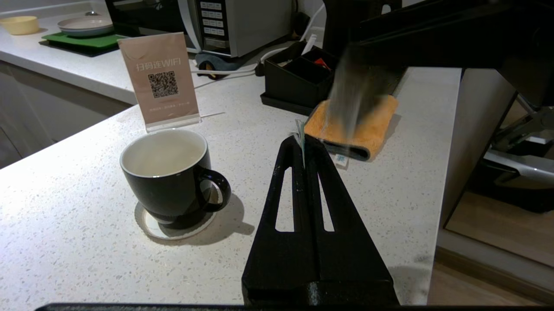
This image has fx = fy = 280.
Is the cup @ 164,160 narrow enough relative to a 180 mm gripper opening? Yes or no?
Yes.

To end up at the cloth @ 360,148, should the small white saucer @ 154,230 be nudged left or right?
Right.

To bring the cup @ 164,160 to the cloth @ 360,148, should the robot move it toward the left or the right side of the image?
Right.

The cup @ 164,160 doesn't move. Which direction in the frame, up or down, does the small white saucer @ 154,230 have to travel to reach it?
Up.

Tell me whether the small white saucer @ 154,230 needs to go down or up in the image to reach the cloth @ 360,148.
Up.

